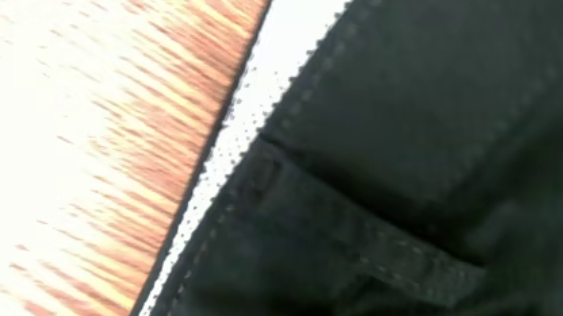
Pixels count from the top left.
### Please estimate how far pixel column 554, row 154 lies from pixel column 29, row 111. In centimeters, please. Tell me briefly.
Just about 11.1 cm.

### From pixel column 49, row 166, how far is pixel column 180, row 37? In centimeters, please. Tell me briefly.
approx 3.6 cm

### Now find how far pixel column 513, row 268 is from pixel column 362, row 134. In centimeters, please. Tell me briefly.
That's roughly 5.3 cm.

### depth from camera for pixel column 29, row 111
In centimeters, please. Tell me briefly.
Roughly 8.7 cm.

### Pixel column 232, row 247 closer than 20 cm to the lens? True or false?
true

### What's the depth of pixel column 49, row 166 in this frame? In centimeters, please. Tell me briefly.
It's 8.9 cm away.

